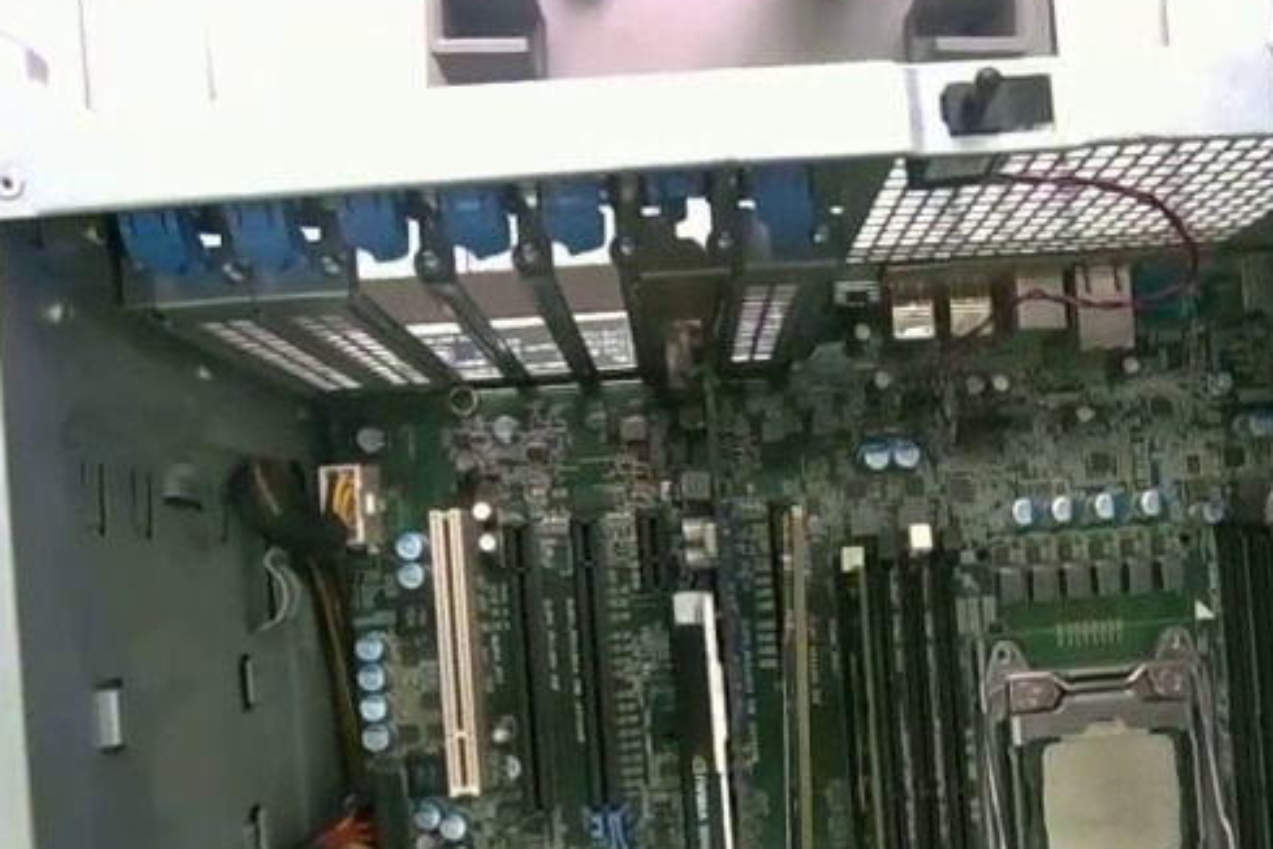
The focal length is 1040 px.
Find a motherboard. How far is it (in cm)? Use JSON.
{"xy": [930, 649], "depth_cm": 32.6}
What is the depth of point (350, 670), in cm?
31.6
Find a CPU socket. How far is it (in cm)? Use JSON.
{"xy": [1110, 834], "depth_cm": 32.2}
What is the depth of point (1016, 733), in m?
0.32
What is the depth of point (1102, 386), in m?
0.33
